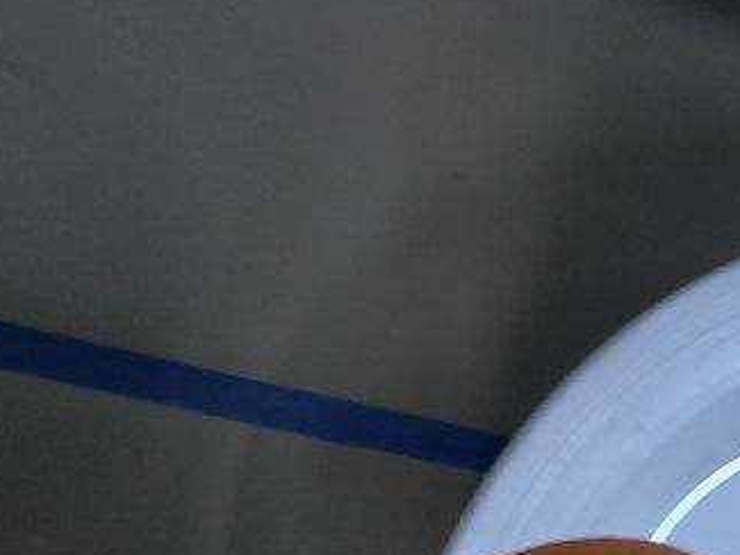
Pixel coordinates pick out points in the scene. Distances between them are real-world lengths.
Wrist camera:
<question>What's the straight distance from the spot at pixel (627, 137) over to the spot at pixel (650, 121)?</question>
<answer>about 0.7 cm</answer>
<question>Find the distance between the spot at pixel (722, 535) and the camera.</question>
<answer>about 25.0 cm</answer>
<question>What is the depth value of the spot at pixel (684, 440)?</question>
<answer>about 23.6 cm</answer>
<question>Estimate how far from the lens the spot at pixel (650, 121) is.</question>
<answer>about 24.0 cm</answer>
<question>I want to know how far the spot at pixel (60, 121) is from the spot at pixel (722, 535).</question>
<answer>about 17.8 cm</answer>
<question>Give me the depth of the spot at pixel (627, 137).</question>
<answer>about 24.0 cm</answer>
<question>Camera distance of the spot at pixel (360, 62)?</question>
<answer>about 22.7 cm</answer>
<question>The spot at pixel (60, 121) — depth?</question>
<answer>about 21.8 cm</answer>
